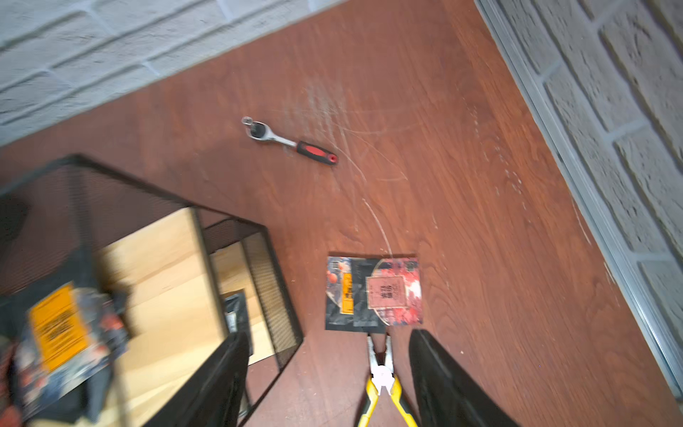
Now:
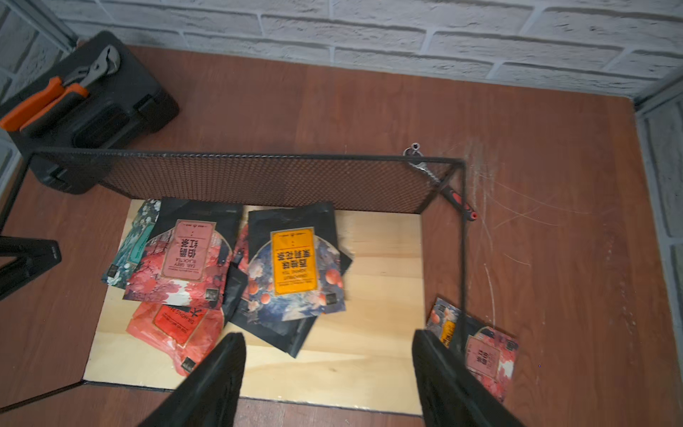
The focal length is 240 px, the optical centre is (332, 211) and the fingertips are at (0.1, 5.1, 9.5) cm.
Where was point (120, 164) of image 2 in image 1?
out of view
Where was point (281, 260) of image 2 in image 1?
[44, 335]
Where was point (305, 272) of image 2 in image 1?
[73, 333]
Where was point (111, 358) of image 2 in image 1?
out of view
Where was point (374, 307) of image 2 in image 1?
[168, 327]
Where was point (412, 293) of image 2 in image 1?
[196, 295]
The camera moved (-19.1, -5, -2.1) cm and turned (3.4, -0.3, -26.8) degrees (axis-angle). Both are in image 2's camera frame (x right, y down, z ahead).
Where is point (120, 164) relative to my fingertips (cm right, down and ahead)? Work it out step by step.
In image 1: out of view, so can't triangulate
Estimated depth ≈ 17.8 cm
Right of the camera ≈ -15.8 cm
Down from the camera ≈ -3.3 cm
From the fingertips = (right, down, depth) - fingertips = (-15.8, -3.3, 17.8) - (0.1, 5.1, 9.5) = (-15.9, -8.4, 8.3) cm
Between the fingers? no
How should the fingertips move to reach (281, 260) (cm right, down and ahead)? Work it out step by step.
In image 1: (44, 335)
Lens distortion: small
Without the rotation = (44, 335) rotated by (-3.4, 0.3, 26.8) degrees = (14, 206)
Disparity in x = 14 - 281 = -267 px
Pixels from centre = 14 - 332 = -318 px
Depth = (focal length * move right - pixels from centre * move ahead) / disparity = (240 * (-19.1) - (-318) * (-2.1)) / (-267) = (-4584 - 667.8) / (-267) = -5251.8 / (-267) = 19.7 cm
Right of the camera ≈ -4.3 cm
Down from the camera ≈ 3.8 cm
From the fingertips = (right, down, depth) - fingertips = (-4.3, 3.8, 19.7) - (0.1, 5.1, 9.5) = (-4.4, -1.3, 10.2) cm
Between the fingers? no
